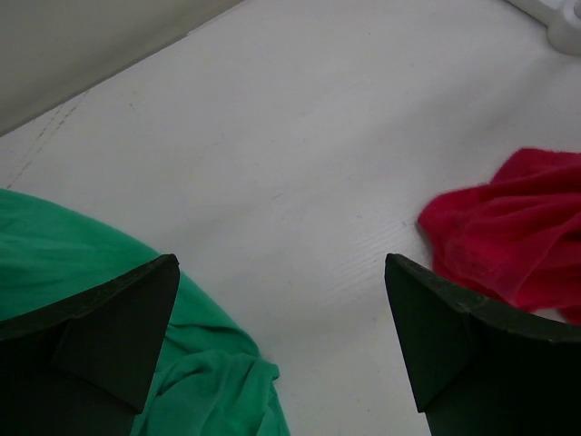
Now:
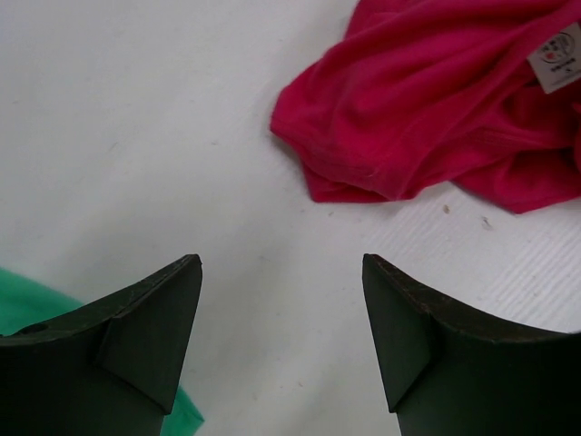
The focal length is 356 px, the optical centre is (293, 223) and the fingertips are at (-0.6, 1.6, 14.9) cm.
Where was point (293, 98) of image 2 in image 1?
[443, 202]
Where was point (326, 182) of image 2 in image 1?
[448, 272]
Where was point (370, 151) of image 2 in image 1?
[489, 253]
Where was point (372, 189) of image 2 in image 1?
[490, 287]
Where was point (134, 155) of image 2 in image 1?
[294, 207]
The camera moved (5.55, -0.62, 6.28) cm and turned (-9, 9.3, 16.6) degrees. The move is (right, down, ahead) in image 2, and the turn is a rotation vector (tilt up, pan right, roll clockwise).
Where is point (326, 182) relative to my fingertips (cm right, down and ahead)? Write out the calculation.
Same point in image 1: (448, 272)
Lens distortion: small
With the camera's turn undone = (448, 272) rotated by (9, -9.3, -16.6) degrees = (383, 180)
Disparity in x = 383 − 326 = 57 px
Pixels from centre = 383 − 293 = 90 px
Depth = (focal length × move right − pixels from centre × move ahead) / disparity = (356 × 5.55 − 90 × 6.28) / 57 = (1975.8 − 565.2) / 57 = 1410.6 / 57 = 24.7 cm
Right of the camera = (x − centre x) × depth / focal length = (326 − 293) × 24.7 / 356 = 2.3 cm
Down from the camera = (y − centre y) × depth / focal length = (182 − 223) × 24.7 / 356 = -2.8 cm
Offset = (right, down, depth) − fingertips = (2.3, -2.8, 24.7) − (-0.6, 1.6, 14.9) = (2.9, -4.4, 9.8) cm
If I closed now, would that point be between the fingertips? no
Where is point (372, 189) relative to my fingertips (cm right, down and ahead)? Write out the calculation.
Same point in image 1: (490, 287)
Lens distortion: small
With the camera's turn undone = (490, 287) rotated by (9, -9.3, -16.6) degrees = (422, 182)
Disparity in x = 422 − 372 = 50 px
Pixels from centre = 422 − 293 = 129 px
Depth = (focal length × move right − pixels from centre × move ahead) / disparity = (356 × 5.55 − 129 × 6.28) / 50 = (1975.8 − 810.12) / 50 = 1165.68 / 50 = 23.3 cm
Right of the camera = (x − centre x) × depth / focal length = (372 − 293) × 23.3 / 356 = 5.2 cm
Down from the camera = (y − centre y) × depth / focal length = (189 − 223) × 23.3 / 356 = -2.2 cm
Offset = (right, down, depth) − fingertips = (5.2, -2.2, 23.3) − (-0.6, 1.6, 14.9) = (5.8, -3.8, 8.4) cm
If I closed now, would that point be between the fingertips? no
